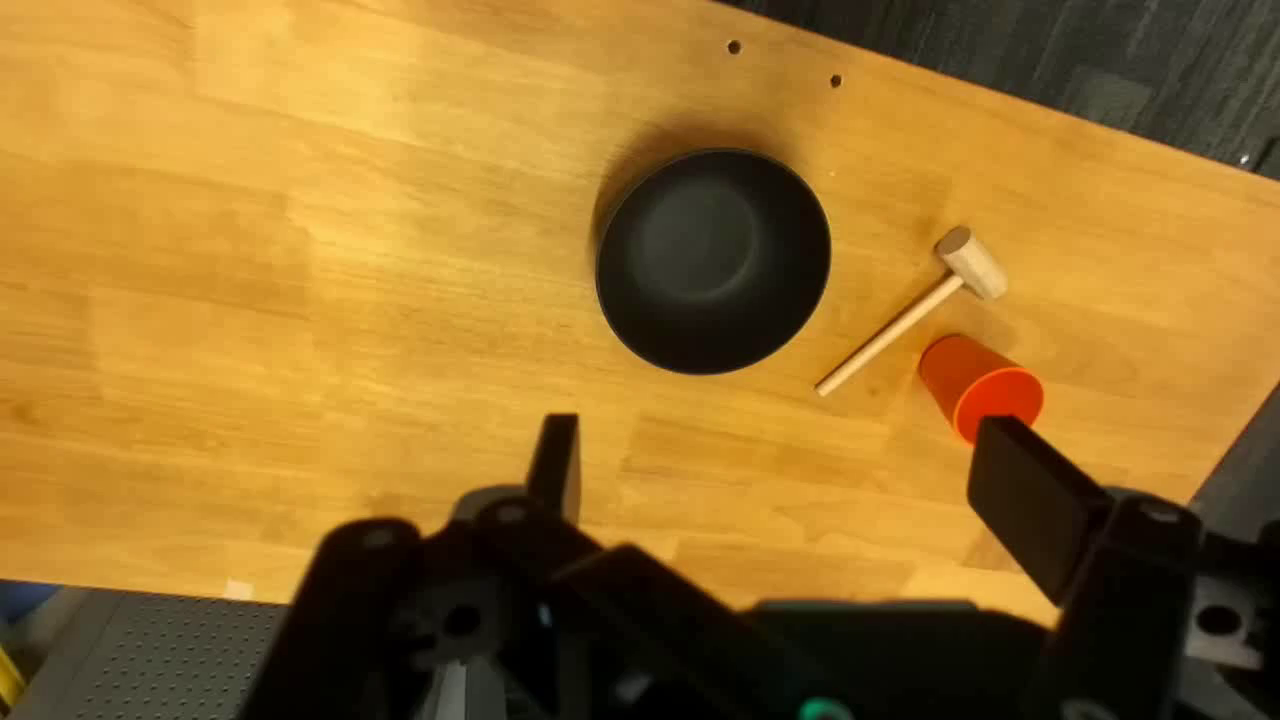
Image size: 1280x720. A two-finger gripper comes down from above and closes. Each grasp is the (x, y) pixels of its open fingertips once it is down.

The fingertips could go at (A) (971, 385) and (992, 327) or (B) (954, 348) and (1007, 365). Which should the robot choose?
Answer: A

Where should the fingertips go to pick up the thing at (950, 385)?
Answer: [[1011, 332], [1013, 412]]

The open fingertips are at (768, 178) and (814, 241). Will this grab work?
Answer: No

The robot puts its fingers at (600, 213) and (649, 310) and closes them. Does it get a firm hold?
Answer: No

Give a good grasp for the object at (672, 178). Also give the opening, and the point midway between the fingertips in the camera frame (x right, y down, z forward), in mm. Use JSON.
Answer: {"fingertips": [[601, 326], [673, 282]], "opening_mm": 65, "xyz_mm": [-5, -45, 565]}

